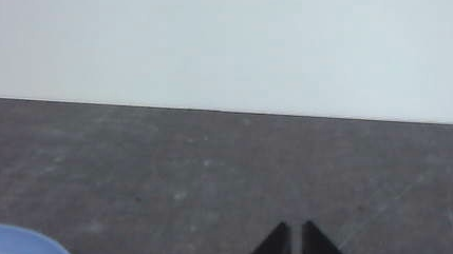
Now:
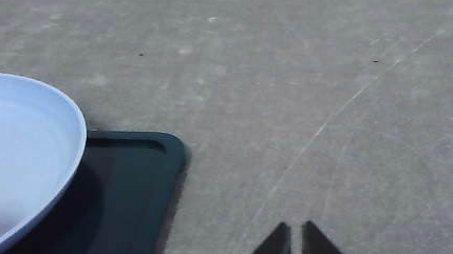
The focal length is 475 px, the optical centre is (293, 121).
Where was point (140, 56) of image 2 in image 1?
[137, 201]
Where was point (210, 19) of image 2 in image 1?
[205, 163]
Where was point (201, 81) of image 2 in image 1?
[193, 229]
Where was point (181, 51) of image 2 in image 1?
[176, 196]
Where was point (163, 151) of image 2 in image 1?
out of view
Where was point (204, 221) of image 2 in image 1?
out of view
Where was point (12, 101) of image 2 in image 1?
[11, 252]
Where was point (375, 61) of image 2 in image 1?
[360, 208]
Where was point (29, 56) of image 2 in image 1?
[30, 200]
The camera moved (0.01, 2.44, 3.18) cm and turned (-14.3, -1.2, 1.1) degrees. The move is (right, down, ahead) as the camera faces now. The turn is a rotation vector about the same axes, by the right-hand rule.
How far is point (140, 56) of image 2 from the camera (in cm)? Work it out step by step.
Same point in image 1: (137, 201)
Lens distortion: small
With the camera's turn undone = (137, 201) rotated by (14.3, 1.2, -1.1) degrees = (150, 84)
Disparity in y = 84 - 56 = 28 px
Pixels from centre = 84 - 121 = -37 px
Depth = (focal length × move down - pixels from centre × move ahead) / disparity = (475 × 2.44 - (-37) × 3.18) / 28 = (1159 - (-117.66)) / 28 = 1276.66 / 28 = 45.6 cm
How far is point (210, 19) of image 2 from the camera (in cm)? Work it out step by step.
Same point in image 1: (205, 163)
Lens distortion: small
With the camera's turn undone = (205, 163) rotated by (14.3, 1.2, -1.1) degrees = (214, 45)
Disparity in y = 45 - 19 = 26 px
Pixels from centre = 45 - 121 = -76 px
Depth = (focal length × move down - pixels from centre × move ahead) / disparity = (475 × 2.44 - (-76) × 3.18) / 26 = (1159 - (-241.68)) / 26 = 1400.68 / 26 = 53.9 cm
